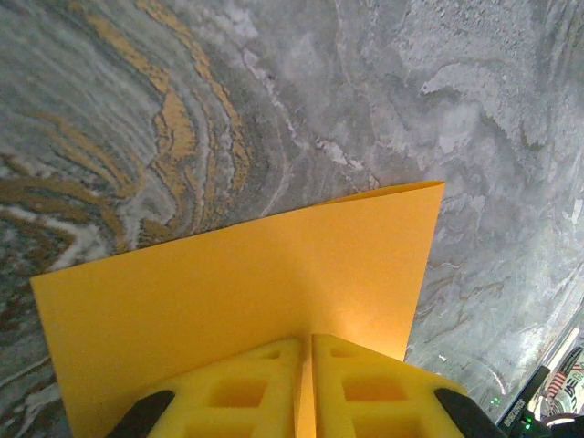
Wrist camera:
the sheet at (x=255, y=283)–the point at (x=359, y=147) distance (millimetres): 39
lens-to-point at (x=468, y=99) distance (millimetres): 112
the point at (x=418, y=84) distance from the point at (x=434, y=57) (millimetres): 9
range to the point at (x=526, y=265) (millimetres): 226
